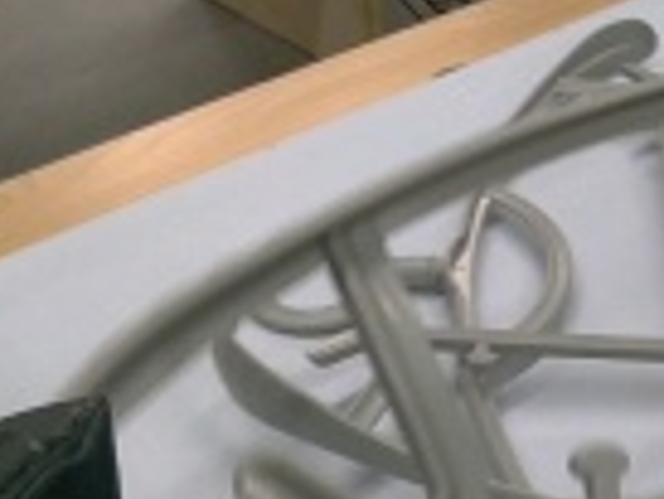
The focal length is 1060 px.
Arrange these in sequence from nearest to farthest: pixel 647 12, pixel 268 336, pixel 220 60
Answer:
pixel 268 336 < pixel 647 12 < pixel 220 60

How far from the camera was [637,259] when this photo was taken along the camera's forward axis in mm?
431

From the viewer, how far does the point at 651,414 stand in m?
0.356

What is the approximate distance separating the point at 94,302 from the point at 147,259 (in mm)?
33

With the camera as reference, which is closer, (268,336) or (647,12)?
(268,336)

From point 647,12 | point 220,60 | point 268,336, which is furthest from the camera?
point 220,60

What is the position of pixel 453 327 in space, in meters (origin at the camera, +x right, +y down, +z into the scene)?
(0.046, 0.029, 0.393)

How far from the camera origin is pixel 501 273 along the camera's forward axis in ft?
1.412

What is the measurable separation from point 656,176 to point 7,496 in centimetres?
44.4

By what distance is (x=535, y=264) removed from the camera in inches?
17.07

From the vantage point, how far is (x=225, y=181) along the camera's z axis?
1.664 ft

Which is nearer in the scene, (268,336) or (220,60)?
(268,336)

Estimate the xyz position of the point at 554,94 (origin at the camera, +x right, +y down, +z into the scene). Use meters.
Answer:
(0.113, -0.077, 0.528)

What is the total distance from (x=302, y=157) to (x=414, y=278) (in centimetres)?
11.9

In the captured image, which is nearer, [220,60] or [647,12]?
[647,12]

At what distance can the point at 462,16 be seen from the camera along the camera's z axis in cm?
68.0

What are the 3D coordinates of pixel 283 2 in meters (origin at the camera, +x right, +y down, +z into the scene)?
(-0.077, -0.447, 2.028)

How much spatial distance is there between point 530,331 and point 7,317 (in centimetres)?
20.6

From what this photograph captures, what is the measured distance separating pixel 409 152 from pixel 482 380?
6.79 inches

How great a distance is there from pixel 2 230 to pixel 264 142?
134 mm

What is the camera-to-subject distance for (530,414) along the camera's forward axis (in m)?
0.363

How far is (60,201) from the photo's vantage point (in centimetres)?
53.4

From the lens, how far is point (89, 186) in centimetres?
54.3
